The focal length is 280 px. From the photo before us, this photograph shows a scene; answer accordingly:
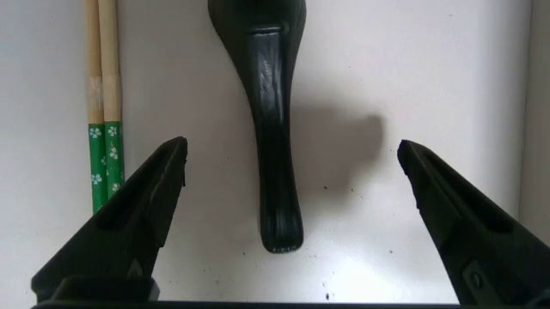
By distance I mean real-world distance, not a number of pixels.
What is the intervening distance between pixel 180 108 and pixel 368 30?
0.11 meters

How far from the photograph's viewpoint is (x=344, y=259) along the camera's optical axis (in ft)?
0.56

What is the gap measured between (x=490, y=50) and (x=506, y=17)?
1.9 cm

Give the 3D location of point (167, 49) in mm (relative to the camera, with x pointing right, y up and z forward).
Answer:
(-55, 56, 147)

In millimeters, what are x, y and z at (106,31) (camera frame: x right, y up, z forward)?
(-83, 63, 140)

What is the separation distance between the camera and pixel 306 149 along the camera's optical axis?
0.16 metres

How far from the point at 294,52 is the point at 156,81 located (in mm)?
74

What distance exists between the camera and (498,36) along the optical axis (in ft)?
0.51

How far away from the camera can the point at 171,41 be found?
146 mm

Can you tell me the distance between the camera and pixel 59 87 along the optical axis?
0.15m

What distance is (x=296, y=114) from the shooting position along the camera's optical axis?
0.513ft

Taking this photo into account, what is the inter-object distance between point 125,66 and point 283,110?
8.6cm

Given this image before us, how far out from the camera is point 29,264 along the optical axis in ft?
0.51

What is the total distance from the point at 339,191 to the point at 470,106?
0.297 ft

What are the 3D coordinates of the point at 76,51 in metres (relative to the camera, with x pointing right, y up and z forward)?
(-0.101, 0.054, 0.144)

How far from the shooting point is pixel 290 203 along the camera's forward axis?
0.15 m

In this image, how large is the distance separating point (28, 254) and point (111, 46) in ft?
0.40

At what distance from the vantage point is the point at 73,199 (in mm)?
155
